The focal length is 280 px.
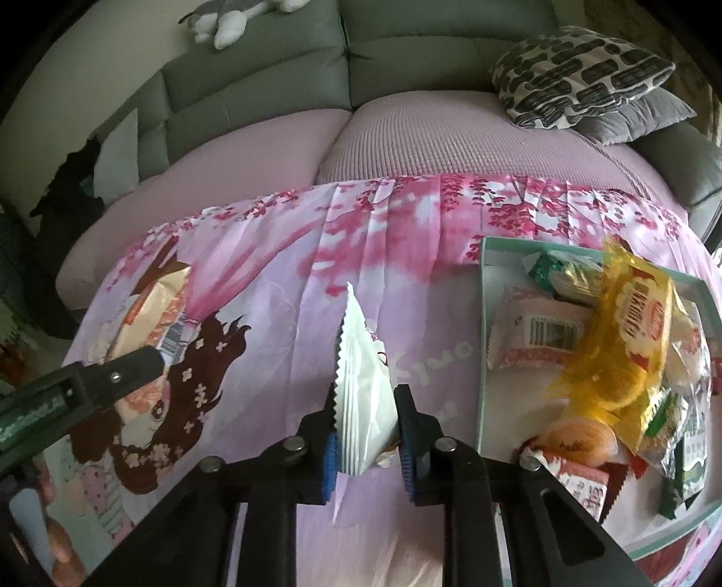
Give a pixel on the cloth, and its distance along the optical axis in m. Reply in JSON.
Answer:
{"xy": [270, 289], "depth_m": 0.239}

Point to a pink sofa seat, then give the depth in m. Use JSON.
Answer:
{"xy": [451, 140], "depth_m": 0.350}

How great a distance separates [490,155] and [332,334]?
13.20 inches

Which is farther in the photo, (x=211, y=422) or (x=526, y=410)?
(x=211, y=422)

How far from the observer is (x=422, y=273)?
218mm

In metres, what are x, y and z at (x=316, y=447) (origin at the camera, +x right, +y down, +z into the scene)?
(-0.016, 0.040, 0.080)

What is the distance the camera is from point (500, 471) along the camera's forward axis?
66mm

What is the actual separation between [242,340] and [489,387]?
191 mm

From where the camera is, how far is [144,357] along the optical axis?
110mm

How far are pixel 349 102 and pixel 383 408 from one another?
92.5 centimetres

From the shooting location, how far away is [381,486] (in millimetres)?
140

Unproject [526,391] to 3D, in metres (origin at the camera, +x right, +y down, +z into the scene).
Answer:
(0.102, 0.047, 0.151)

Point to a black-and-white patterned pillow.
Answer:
[582,72]

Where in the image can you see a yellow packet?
[622, 342]

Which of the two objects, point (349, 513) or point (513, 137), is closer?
point (349, 513)

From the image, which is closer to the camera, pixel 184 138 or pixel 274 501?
pixel 274 501

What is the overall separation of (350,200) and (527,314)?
23.1 centimetres

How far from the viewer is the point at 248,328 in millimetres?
220

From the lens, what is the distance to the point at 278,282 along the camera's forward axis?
0.794 ft

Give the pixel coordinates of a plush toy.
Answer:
[235,17]

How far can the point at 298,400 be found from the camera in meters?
0.179

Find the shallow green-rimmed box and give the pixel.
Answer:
[487, 319]

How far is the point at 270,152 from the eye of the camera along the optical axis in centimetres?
48.8
